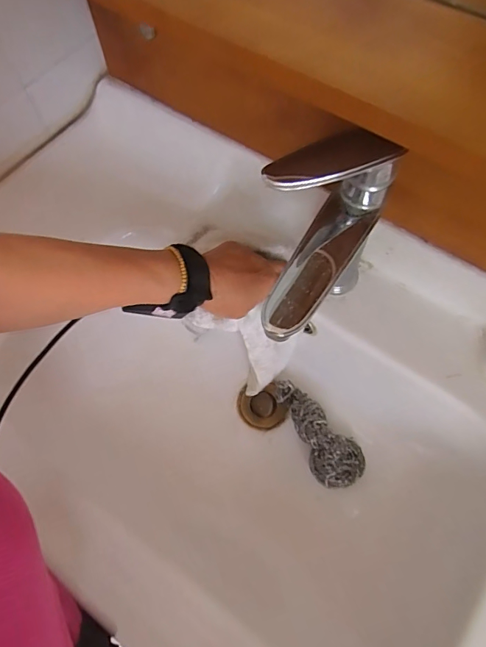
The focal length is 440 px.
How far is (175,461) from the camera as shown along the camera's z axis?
0.520m

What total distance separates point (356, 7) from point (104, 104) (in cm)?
38.1

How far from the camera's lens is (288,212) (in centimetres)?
56.3

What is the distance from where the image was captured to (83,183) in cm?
55.9

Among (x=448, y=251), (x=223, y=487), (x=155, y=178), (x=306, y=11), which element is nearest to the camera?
(x=306, y=11)

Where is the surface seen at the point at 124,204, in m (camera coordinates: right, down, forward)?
(-0.153, -0.153, 0.564)

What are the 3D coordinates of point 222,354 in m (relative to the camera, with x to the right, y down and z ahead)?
(-0.028, 0.042, 0.595)

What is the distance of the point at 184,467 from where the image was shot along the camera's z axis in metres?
0.517

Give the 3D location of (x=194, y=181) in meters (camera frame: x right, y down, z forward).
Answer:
(-0.060, -0.177, 0.547)

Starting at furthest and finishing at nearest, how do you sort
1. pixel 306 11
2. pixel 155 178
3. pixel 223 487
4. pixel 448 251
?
pixel 155 178
pixel 223 487
pixel 448 251
pixel 306 11

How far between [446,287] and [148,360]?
0.368 metres

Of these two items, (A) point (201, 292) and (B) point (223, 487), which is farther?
(B) point (223, 487)

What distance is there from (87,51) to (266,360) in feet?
1.462

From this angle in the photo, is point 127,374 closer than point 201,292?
No

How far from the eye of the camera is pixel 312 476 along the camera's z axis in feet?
1.696

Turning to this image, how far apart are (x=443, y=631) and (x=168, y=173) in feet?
1.815

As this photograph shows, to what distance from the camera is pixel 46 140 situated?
1.817 feet

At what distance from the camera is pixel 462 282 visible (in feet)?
1.495

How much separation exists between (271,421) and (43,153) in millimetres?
449

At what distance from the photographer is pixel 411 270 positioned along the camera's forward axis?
48.6 centimetres

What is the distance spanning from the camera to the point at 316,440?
50.7 centimetres

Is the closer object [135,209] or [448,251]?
[448,251]

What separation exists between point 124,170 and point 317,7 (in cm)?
33.5
